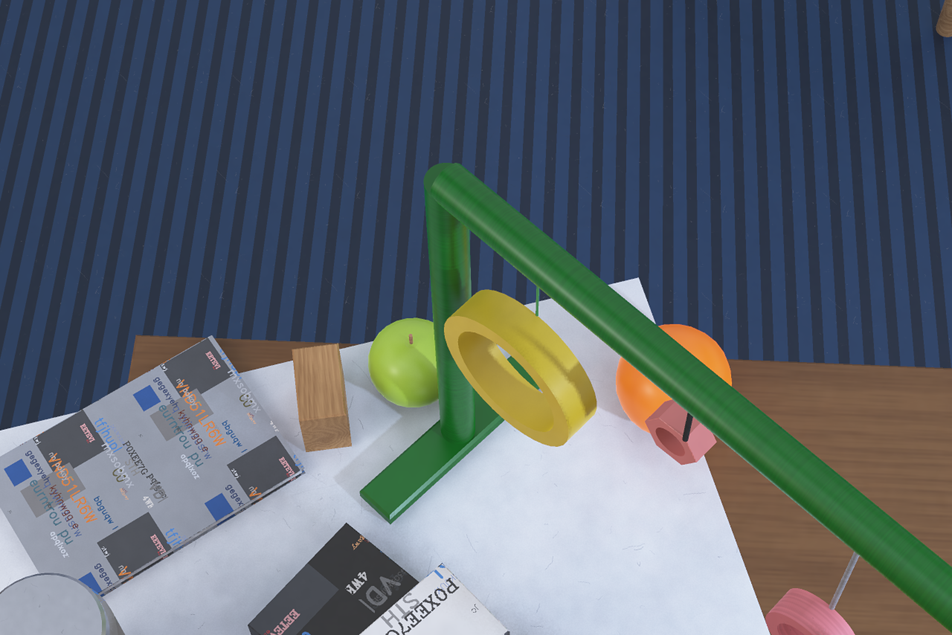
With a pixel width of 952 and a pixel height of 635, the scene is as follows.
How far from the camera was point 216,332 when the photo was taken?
7.049 ft

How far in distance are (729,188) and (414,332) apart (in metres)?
1.12

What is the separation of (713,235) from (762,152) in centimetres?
14.6

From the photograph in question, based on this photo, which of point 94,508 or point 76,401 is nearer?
point 94,508

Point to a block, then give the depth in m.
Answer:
(321, 398), 1.179 m

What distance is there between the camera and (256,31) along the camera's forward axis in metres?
2.38

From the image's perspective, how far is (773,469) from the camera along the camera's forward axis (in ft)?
2.79

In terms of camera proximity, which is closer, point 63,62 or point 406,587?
point 406,587

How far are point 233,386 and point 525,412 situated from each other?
0.915 ft

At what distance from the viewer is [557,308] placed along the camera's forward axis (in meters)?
1.27

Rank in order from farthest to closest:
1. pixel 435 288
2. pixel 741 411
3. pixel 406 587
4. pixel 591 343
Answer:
pixel 591 343
pixel 406 587
pixel 435 288
pixel 741 411

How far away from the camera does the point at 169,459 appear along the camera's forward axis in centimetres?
120.4

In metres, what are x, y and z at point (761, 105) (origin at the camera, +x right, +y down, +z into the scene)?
(0.379, -0.281, 2.310)

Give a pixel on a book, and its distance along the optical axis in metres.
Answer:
(144, 471), 1.200 metres

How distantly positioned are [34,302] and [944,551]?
4.378 feet

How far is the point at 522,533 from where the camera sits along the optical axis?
1.18m

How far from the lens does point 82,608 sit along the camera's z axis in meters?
1.00

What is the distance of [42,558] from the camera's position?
1.17m

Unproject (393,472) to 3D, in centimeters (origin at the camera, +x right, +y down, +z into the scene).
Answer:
(-5.6, 10.6, 119.4)
